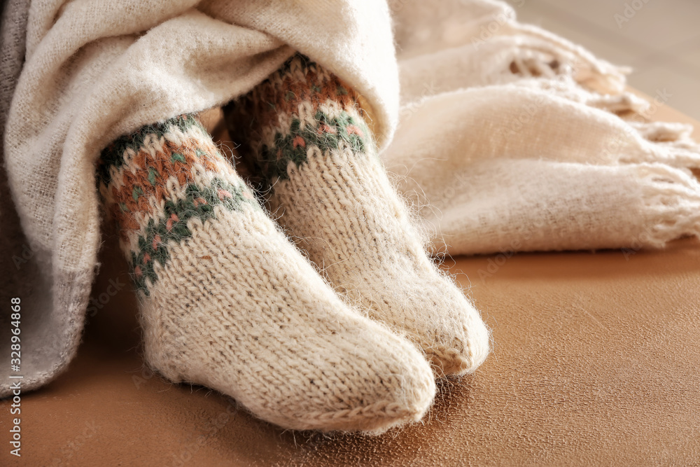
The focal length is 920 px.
Prompt: Does the knitted sock seen at column 246, row 295 fit in 9 centimeters of space side to side? Answer yes or no.
Response: No.

Prompt: In this picture, how far from the camera is the knitted sock seen at column 246, row 295? Round it.
Response: About 58 centimeters.

